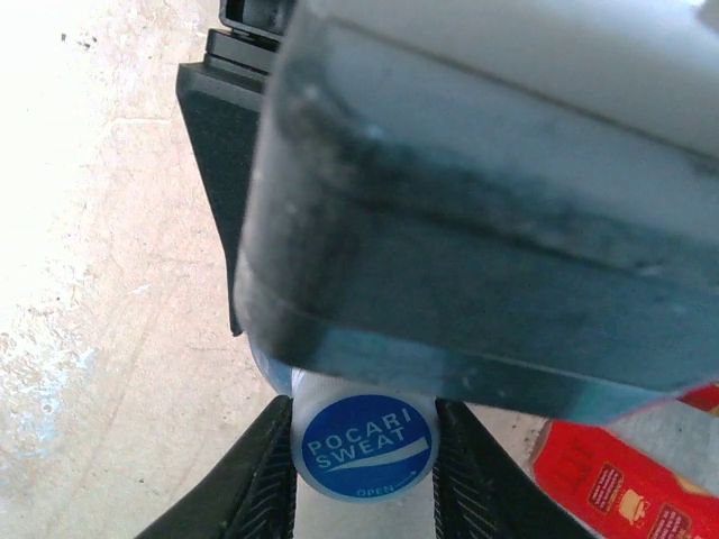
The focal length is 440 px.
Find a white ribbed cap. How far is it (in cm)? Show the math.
Location: (365, 440)
Opposite edges: (292, 429), (435, 459)
Span in the image = √((435 - 292)² + (459 - 429)²) = 146 px
Real span ≈ 2.9 cm
Distance from the camera = focal length · real span / span in the image = 440 · 2.9 / 146 = 8.7 cm
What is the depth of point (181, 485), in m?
0.238
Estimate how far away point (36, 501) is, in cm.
21.4
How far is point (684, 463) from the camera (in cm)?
40.0
